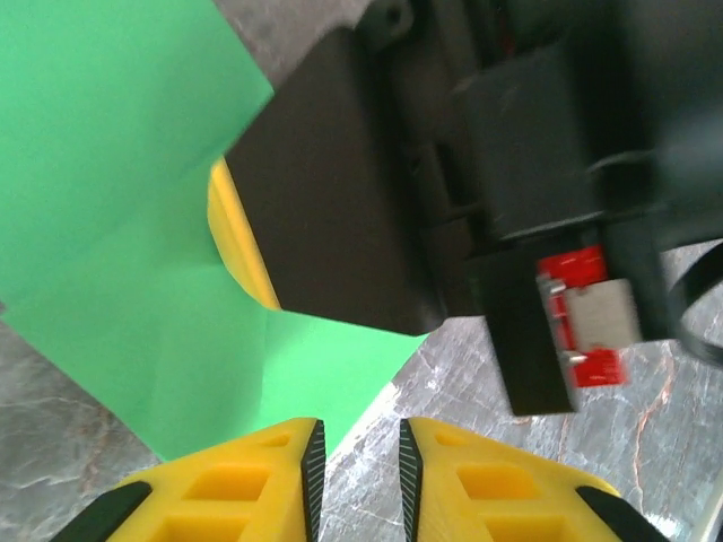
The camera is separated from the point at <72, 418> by 0.111 meters.
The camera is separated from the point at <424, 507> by 0.071 meters.
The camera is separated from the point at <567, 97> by 0.044 meters.
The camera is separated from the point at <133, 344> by 0.119 meters.
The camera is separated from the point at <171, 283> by 0.124 meters.
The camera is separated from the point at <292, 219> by 0.091 meters.
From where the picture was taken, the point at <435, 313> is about 0.088 meters away.
